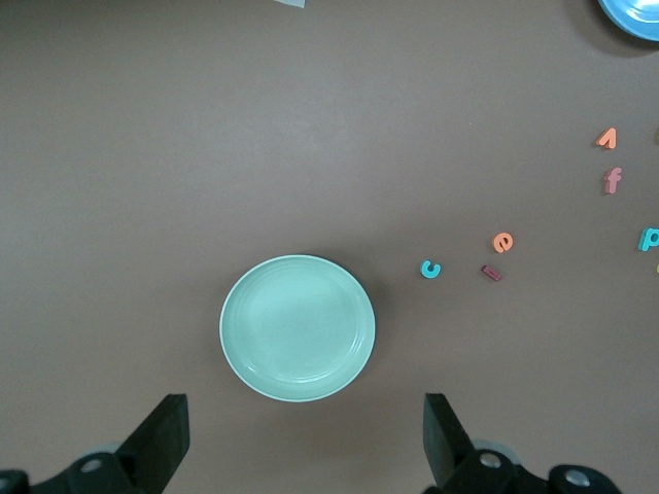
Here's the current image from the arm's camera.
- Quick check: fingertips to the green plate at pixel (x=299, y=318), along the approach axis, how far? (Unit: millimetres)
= 359
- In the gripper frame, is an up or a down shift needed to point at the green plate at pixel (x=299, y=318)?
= down
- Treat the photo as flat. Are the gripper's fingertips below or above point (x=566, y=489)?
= above
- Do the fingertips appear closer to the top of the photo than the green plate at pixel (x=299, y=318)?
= no
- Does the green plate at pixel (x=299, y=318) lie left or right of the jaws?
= left
